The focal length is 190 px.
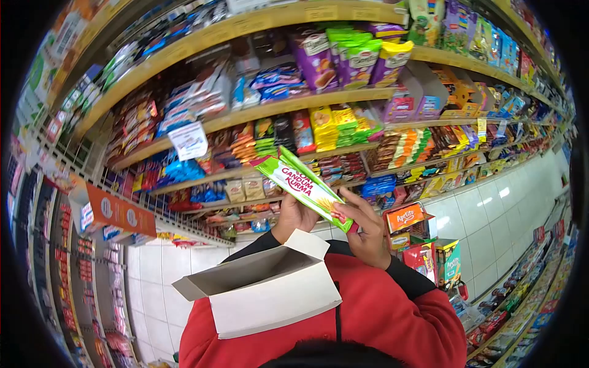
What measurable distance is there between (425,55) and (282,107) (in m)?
0.358

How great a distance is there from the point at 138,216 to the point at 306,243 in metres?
0.620

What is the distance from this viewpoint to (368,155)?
697 millimetres

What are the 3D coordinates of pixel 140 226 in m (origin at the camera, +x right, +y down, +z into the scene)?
(-0.535, 0.157, 0.464)

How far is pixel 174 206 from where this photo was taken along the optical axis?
0.777 metres

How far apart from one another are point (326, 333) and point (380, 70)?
17.66 inches

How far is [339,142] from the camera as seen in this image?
0.521 m

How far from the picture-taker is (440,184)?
1066 mm

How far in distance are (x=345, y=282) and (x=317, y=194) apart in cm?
14.5

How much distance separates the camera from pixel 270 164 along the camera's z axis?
0.324 m

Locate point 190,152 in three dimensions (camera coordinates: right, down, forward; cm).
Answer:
(-26.7, -7.1, 41.3)

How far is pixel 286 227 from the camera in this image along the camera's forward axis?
321 mm

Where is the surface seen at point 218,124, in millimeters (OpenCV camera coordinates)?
(-186, -132, 404)

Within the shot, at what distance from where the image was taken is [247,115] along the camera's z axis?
0.400 m

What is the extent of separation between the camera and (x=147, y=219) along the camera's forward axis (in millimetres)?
511

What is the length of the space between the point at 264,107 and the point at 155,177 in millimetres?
544

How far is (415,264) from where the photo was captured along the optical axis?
54.9cm
